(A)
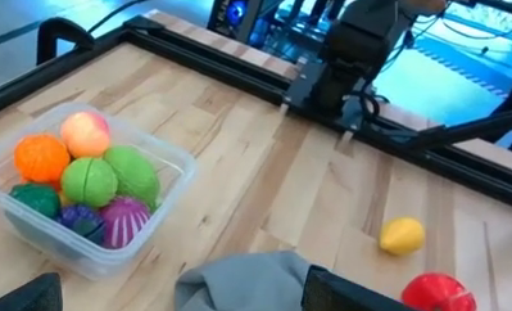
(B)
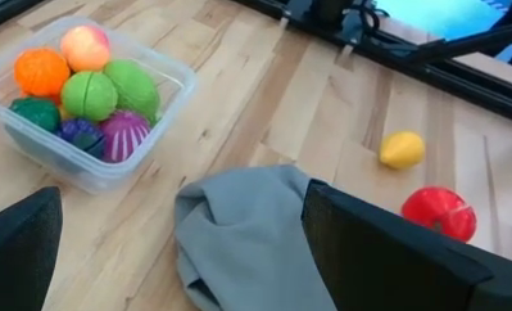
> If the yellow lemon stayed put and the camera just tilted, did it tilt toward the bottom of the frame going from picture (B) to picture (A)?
no
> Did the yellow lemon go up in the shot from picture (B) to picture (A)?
no
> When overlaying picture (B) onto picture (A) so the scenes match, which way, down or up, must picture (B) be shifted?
down
